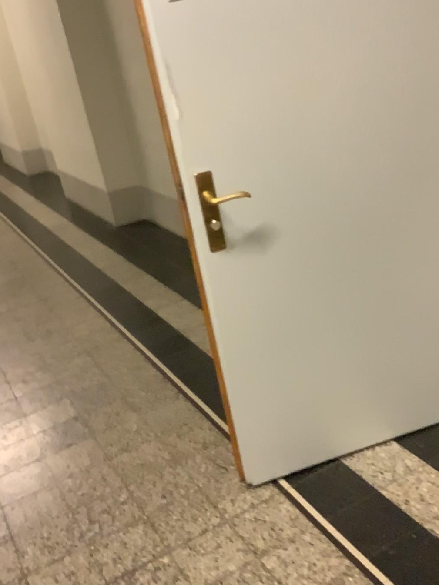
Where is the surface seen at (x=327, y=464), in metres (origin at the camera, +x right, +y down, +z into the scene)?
(0.37, 0.58, 2.38)

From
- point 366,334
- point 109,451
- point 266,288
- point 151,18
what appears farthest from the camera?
point 109,451

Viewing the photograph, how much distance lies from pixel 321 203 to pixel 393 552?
102cm

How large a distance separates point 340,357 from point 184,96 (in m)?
0.98

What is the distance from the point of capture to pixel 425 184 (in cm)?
216

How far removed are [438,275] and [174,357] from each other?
4.77ft

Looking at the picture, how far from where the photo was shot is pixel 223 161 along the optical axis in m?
1.98

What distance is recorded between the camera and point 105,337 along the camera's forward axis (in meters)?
3.76

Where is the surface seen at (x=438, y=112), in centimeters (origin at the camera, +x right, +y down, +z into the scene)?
(67, -55, 209)

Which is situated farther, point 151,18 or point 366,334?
point 366,334

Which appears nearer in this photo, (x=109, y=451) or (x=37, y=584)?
(x=37, y=584)

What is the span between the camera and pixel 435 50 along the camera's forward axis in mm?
2022

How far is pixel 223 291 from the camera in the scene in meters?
2.10

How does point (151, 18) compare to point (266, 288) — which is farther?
point (266, 288)

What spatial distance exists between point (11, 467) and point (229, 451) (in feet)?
2.94

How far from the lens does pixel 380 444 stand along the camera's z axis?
2411mm

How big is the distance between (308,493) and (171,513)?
17.8 inches

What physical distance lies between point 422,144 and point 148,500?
148 centimetres

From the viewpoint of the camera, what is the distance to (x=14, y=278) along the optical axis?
499cm

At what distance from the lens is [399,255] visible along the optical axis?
2.22 meters

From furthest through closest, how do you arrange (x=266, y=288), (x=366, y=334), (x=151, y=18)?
(x=366, y=334) > (x=266, y=288) > (x=151, y=18)

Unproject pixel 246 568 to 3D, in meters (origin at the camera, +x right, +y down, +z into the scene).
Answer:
(0.08, 0.79, 2.03)

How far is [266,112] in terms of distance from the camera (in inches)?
77.1
